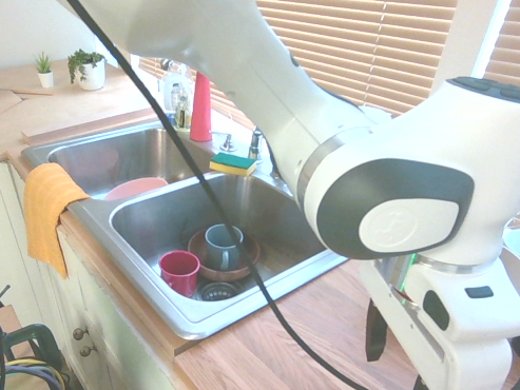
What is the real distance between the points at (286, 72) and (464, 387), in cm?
29.4
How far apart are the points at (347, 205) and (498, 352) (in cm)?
17.9
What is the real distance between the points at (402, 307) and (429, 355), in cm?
5.5
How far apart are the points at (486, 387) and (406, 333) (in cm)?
8.5
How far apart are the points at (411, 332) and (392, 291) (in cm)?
4.7
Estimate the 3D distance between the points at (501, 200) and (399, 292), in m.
0.127
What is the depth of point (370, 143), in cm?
29.2
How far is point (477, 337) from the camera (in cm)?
31.7
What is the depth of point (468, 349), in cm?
32.8
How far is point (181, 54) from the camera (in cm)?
26.0
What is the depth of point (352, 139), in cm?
30.4
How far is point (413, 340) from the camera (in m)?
0.400
